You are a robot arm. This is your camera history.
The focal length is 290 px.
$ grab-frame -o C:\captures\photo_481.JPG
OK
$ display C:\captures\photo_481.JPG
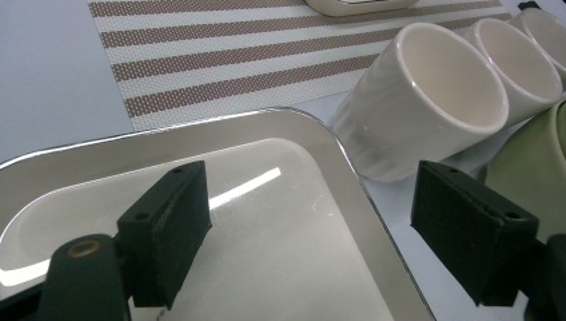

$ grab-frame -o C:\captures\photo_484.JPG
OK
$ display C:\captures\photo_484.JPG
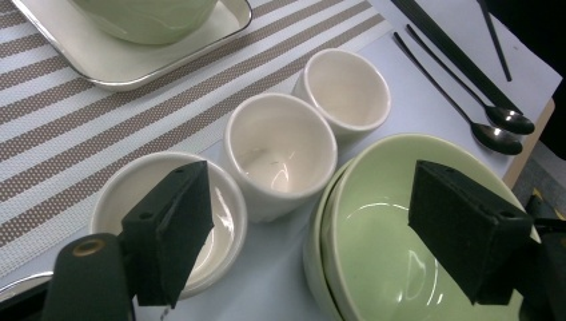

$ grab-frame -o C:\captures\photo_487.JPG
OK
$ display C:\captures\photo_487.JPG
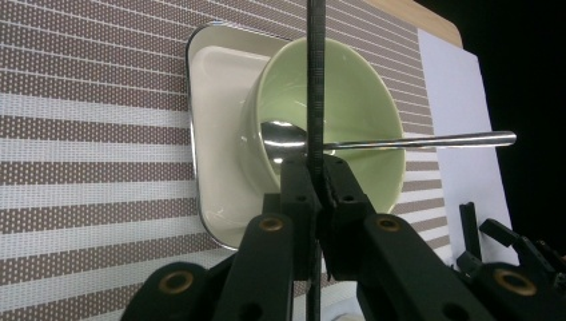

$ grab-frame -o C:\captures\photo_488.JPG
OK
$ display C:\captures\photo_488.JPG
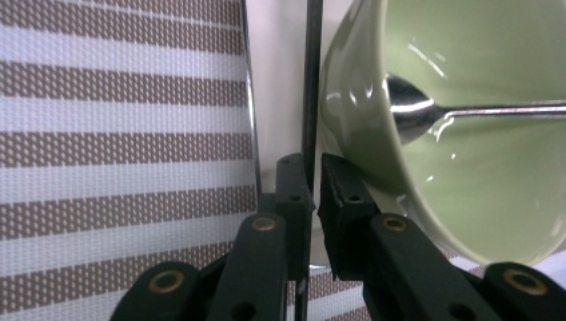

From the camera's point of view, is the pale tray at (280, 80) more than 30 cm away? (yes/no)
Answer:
No
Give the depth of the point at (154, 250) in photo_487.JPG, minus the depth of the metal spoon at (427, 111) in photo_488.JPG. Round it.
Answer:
4 cm
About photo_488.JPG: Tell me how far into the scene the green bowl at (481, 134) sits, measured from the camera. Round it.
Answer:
15 cm
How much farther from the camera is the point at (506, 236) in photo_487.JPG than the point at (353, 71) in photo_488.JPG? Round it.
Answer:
29 cm
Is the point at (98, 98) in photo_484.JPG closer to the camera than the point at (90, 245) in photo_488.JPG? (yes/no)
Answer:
No
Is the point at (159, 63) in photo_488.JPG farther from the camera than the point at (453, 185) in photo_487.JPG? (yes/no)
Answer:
No
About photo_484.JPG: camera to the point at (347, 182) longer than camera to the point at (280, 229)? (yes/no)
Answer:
No
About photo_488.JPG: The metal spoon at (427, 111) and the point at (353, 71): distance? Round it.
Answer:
6 cm
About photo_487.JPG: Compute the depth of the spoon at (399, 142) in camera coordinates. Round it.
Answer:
20 cm
